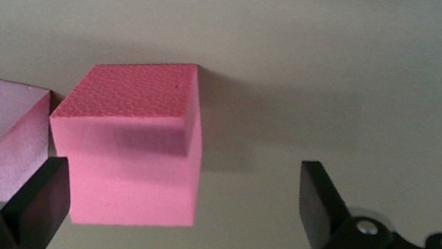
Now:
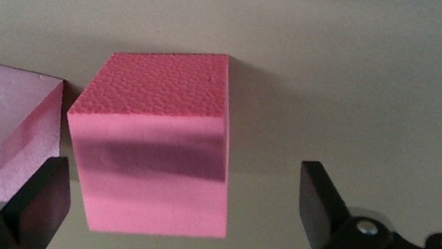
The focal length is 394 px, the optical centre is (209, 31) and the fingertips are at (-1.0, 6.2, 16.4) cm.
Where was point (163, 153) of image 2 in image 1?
[134, 151]
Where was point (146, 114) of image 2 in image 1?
[118, 116]
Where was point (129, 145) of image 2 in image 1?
[103, 144]
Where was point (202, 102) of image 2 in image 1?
[167, 105]
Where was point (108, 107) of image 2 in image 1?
[86, 111]
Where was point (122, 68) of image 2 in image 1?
[100, 78]
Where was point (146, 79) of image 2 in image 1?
[121, 87]
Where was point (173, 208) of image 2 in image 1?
[145, 201]
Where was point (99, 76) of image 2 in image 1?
[80, 85]
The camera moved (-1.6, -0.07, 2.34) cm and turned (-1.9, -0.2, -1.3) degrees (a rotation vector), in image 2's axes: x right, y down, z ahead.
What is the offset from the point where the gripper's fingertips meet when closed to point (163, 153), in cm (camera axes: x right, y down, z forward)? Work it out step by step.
Same point in image 1: (134, 151)
Lens distortion: small
Without the rotation = (134, 151) rotated by (1.9, 0.2, 1.3) degrees = (134, 135)
Disparity in x = 134 - 163 = -29 px
Pixels from centre = 134 - 209 = -75 px
Depth = (focal length * move right - pixels from centre * move ahead) / disparity = (394 * (-1.6) - (-75) * 2.34) / (-29) = (-630.4 - (-175.5)) / (-29) = -454.9 / (-29) = 15.7 cm
Right of the camera = (x - centre x) * depth / focal length = (163 - 209) * 15.7 / 394 = -1.8 cm
Down from the camera = (y - centre y) * depth / focal length = (153 - 31) * 15.7 / 394 = 4.9 cm
From the fingertips = (right, down, depth) - fingertips = (-1.8, 4.9, 15.7) - (-1.0, 6.2, 16.4) = (-0.8, -1.3, -0.7) cm
Is that point where the fingertips would close? maybe
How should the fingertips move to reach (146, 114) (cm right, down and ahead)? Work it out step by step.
Same point in image 1: (118, 116)
Lens distortion: small
Without the rotation = (118, 116) rotated by (1.9, 0.2, 1.3) degrees = (118, 100)
Disparity in x = 118 - 146 = -28 px
Pixels from centre = 118 - 209 = -91 px
Depth = (focal length * move right - pixels from centre * move ahead) / disparity = (394 * (-1.6) - (-91) * 2.34) / (-28) = (-630.4 - (-212.94)) / (-28) = -417.46 / (-28) = 14.9 cm
Right of the camera = (x - centre x) * depth / focal length = (146 - 209) * 14.9 / 394 = -2.4 cm
Down from the camera = (y - centre y) * depth / focal length = (114 - 31) * 14.9 / 394 = 3.1 cm
From the fingertips = (right, down, depth) - fingertips = (-2.4, 3.1, 14.9) - (-1.0, 6.2, 16.4) = (-1.4, -3.1, -1.5) cm
Is that point where the fingertips would close? no
